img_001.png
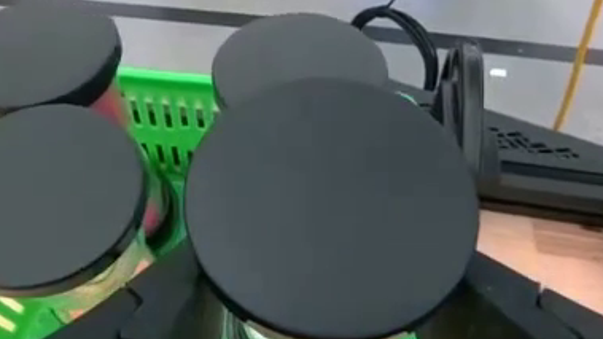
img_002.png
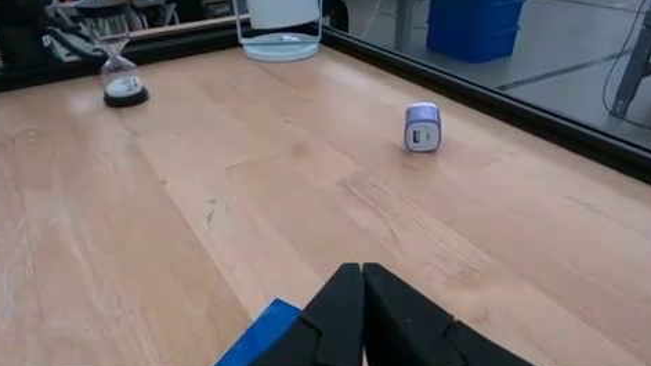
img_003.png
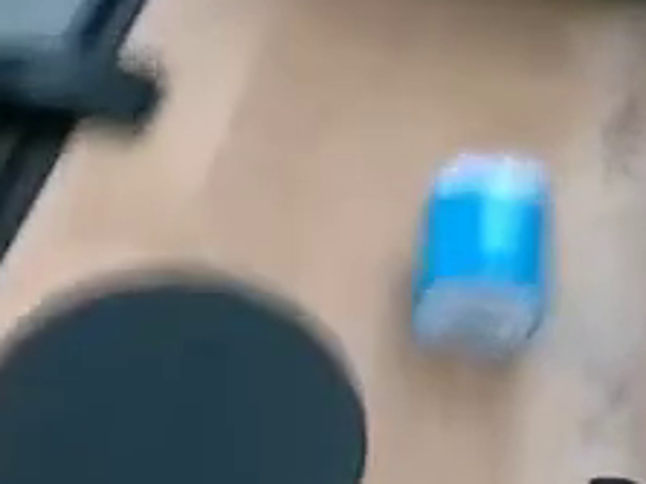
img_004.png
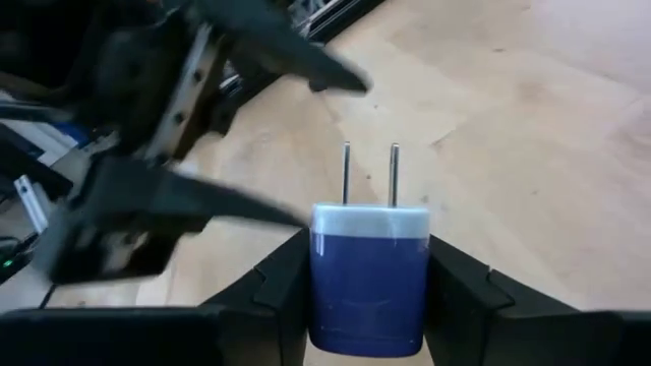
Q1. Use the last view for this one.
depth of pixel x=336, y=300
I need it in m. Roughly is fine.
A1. 0.08

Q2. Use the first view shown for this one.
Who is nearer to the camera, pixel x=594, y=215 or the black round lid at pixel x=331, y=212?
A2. black round lid at pixel x=331, y=212

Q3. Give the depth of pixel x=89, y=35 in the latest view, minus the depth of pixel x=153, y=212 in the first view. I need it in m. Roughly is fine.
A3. -0.08

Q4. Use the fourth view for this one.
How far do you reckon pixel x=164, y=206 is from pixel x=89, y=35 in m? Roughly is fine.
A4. 0.07

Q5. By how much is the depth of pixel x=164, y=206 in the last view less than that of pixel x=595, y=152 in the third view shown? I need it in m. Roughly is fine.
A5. 0.17

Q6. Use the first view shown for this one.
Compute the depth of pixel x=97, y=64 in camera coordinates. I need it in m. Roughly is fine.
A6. 0.14

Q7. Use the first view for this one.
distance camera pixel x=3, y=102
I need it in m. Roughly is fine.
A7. 0.13

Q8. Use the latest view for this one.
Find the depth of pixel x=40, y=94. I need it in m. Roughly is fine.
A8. 0.13

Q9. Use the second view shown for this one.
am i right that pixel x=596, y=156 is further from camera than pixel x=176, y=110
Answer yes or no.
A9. no

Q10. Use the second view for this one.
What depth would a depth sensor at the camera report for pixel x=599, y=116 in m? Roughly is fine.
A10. 2.40

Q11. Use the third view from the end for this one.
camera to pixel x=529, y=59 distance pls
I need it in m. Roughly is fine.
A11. 3.15

